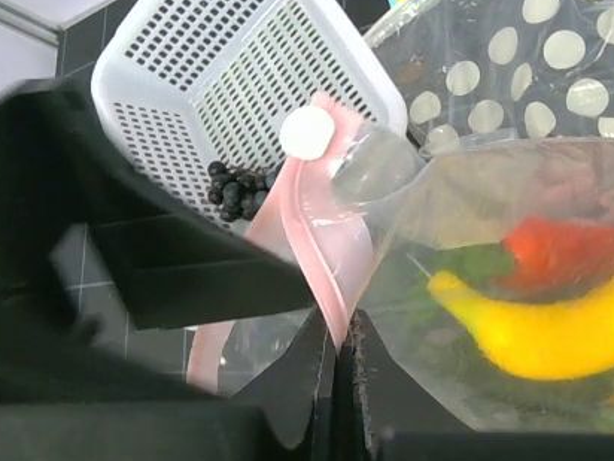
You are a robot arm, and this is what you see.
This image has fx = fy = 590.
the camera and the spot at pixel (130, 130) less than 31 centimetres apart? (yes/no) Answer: No.
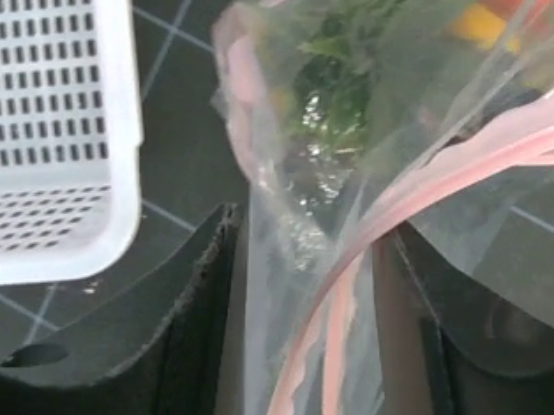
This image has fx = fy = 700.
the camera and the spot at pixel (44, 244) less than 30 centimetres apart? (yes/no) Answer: No.
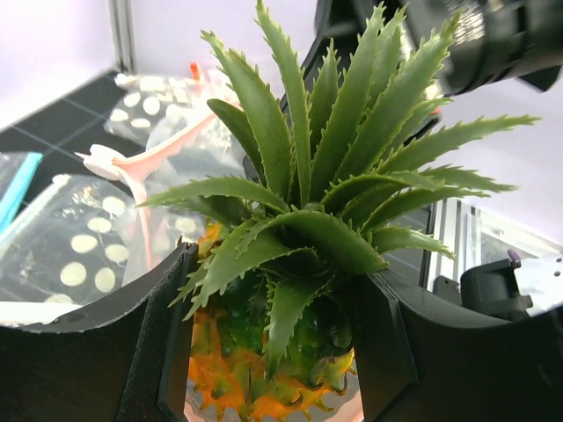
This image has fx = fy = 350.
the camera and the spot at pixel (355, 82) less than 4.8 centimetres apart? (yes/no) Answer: No.
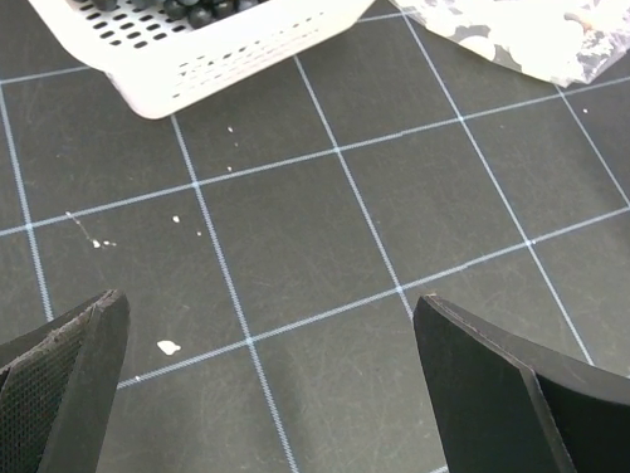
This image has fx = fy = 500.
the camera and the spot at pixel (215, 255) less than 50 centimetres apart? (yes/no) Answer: Yes.
